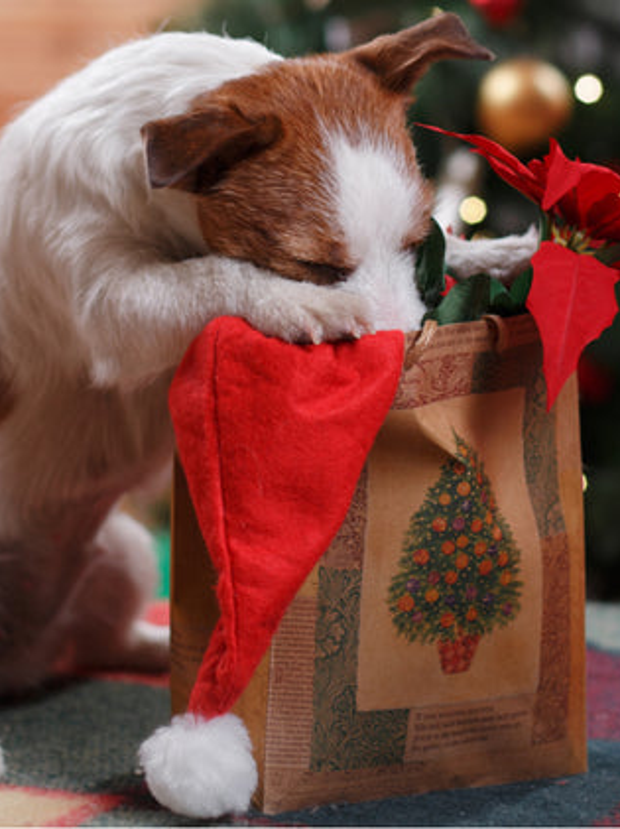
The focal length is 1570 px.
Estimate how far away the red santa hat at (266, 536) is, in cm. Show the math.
Opposite edges: (342, 341), (172, 813)
Physical size ≈ 37.0 cm
Apparent size = √((342 − 172)² + (813 − 341)²) = 502 px
Depth = focal length × physical size ÷ apparent size = 1570 × 37.0 ÷ 502 = 115.7 cm
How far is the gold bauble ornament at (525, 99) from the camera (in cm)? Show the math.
Opposite edges: (476, 105), (574, 105)
Physical size ≈ 13.6 cm
Apparent size = 574 − 476 = 98 px
Depth = focal length × physical size ÷ apparent size = 1570 × 13.6 ÷ 98 = 217.9 cm
